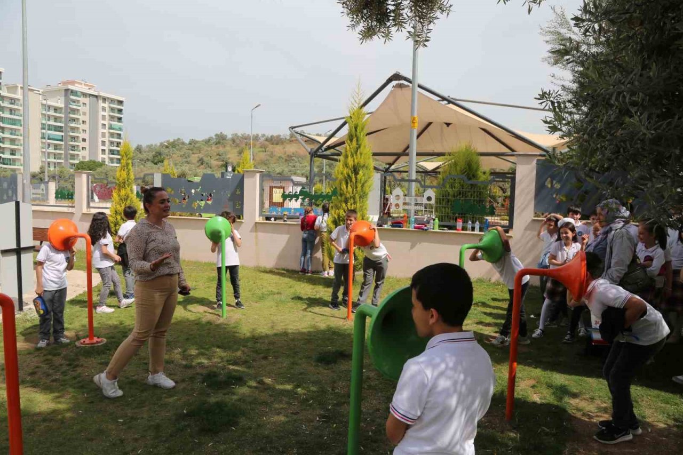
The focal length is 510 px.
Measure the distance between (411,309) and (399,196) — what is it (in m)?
9.76

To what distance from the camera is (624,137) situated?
8.57ft

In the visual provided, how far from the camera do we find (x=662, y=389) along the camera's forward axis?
5129mm

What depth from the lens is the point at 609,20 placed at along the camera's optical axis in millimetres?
2939

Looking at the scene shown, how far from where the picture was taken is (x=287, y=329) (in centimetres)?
732

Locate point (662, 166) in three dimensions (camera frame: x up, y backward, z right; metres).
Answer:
(0.30, -2.54, 1.58)

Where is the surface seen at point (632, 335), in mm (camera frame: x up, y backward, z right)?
(-801, -3826, 2164)

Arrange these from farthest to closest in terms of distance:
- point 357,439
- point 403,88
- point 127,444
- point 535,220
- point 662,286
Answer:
point 403,88 > point 535,220 > point 662,286 > point 127,444 > point 357,439

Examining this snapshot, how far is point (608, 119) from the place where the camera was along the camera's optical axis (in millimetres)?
2719

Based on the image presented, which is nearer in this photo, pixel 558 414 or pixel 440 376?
pixel 440 376

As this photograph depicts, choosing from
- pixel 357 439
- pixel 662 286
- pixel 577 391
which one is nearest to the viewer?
pixel 357 439

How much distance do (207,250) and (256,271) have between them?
201cm

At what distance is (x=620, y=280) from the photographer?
5.16 meters

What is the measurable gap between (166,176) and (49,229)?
344 inches

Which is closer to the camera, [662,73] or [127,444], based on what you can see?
[662,73]

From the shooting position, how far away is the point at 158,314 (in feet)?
15.4

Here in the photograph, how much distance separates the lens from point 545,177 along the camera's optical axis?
32.7ft

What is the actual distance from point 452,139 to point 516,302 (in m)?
15.5

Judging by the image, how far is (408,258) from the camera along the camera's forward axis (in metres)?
11.4

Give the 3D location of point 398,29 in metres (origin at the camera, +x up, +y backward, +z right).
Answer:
(1.73, -4.50, 0.50)

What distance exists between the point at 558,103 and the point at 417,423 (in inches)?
89.3

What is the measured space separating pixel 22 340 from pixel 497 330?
636 cm

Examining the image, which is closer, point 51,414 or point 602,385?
point 51,414
